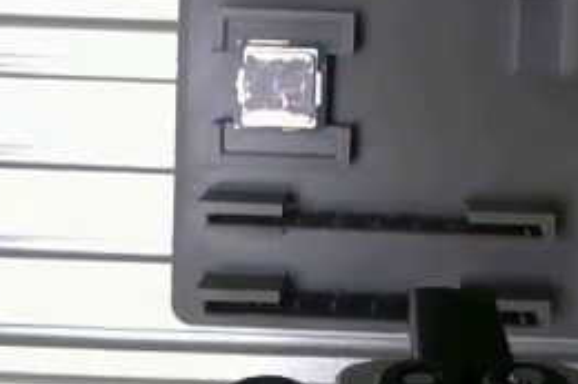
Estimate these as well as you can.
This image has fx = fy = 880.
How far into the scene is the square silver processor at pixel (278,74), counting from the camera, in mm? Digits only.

355

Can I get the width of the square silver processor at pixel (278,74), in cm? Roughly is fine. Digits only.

3

